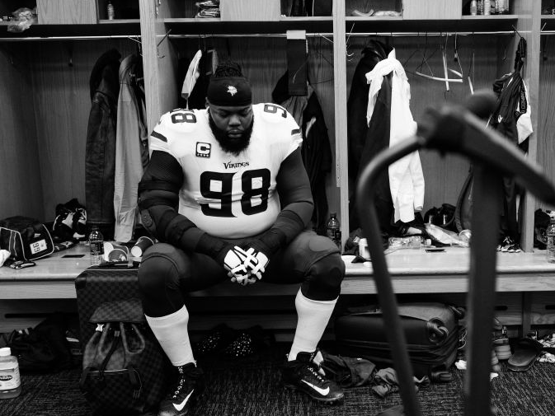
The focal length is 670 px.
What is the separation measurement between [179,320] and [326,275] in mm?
562

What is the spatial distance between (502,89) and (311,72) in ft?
3.47

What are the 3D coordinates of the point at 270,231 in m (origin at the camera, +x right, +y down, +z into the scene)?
(-0.02, 0.09, 2.59)

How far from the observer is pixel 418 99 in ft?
11.9

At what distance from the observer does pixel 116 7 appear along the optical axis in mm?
3588

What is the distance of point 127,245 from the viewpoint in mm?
3376

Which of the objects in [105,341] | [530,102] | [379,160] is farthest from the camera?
[530,102]

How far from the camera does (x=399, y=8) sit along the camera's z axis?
3.53 metres

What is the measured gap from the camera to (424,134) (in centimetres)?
54

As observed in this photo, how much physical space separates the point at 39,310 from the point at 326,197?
1.48 m

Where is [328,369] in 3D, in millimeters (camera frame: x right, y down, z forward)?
(206, 650, 2665)

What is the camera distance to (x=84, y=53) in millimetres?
3746

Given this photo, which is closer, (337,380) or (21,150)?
(337,380)

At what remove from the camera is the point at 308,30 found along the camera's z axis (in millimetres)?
3396

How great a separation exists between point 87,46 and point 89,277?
5.33ft

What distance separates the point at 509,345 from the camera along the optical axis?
112 inches

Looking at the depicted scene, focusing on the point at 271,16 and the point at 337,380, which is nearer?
the point at 337,380

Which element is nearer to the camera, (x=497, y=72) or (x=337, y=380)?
(x=337, y=380)

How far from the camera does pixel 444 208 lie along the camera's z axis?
3513 mm

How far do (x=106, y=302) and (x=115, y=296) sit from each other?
4 cm

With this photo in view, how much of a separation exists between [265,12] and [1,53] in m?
1.34

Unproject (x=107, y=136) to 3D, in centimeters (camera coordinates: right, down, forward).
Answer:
(-82, -35, 344)

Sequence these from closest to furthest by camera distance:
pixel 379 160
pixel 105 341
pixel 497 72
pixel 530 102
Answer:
pixel 379 160, pixel 105 341, pixel 530 102, pixel 497 72
